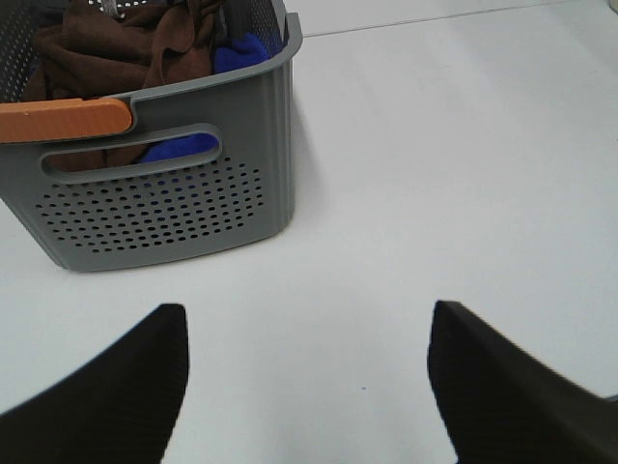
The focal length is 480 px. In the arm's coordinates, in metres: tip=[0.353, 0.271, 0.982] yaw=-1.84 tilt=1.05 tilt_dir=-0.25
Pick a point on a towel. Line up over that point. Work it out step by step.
Towel: at (106, 48)
Going straight down, the gripper lands: below the picture
Gap right in the picture ~ -0.187 m
Gap up in the picture ~ 0.349 m
Picture right, in the arm's axes = (cos(yaw), sin(yaw)) = (cos(-1.84), sin(-1.84)) = (-0.266, -0.964)
Picture up, in the arm's axes = (-sin(yaw), cos(yaw)) = (0.964, -0.266)
Move = gap right * picture right + gap up * picture up = -0.187 * (-0.266, -0.964) + 0.349 * (0.964, -0.266) = (0.386, 0.087) m
Target = tip + move = (0.353, 0.271) + (0.386, 0.087) = (0.739, 0.358) m
Length of the move = sqrt(0.386**2 + 0.087**2) = 0.396 m
Lined up before the move (within 0.02 m)? 0.396 >= 0.02, so no
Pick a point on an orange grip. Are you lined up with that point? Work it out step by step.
Orange grip: at (63, 121)
Going straight down, the gripper lands: below the picture
Gap right in the picture ~ -0.148 m
Gap up in the picture ~ 0.174 m
Picture right, in the arm's axes = (cos(yaw), sin(yaw)) = (cos(-1.84), sin(-1.84)) = (-0.266, -0.964)
Picture up, in the arm's axes = (-sin(yaw), cos(yaw)) = (0.964, -0.266)
Move = gap right * picture right + gap up * picture up = -0.148 * (-0.266, -0.964) + 0.174 * (0.964, -0.266) = (0.207, 0.096) m
Target = tip + move = (0.353, 0.271) + (0.207, 0.096) = (0.560, 0.367) m
Length of the move = sqrt(0.207**2 + 0.096**2) = 0.228 m
Lined up (within 0.02 m)? 0.228 >= 0.02, so no
